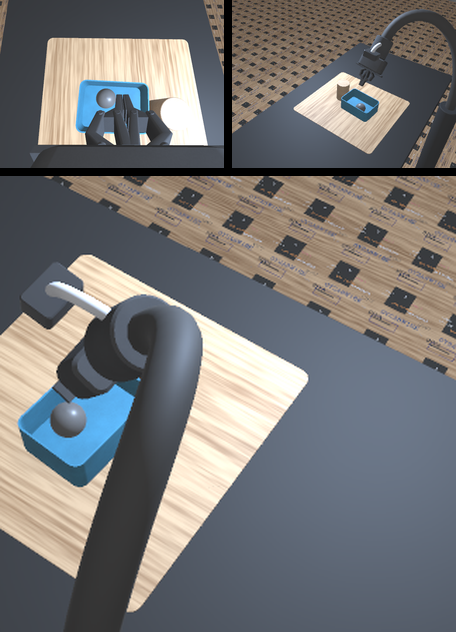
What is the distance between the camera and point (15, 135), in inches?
9.1 inches.
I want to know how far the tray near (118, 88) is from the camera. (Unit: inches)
10.4 inches.
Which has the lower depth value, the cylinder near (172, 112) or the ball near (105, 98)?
The cylinder.
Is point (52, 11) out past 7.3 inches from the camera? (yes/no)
Yes.
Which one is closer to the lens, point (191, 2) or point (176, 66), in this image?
Point (176, 66).
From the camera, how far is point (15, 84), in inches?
10.0 inches.
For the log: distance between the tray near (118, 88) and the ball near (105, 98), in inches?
2.4 inches.
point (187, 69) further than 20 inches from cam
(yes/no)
No.
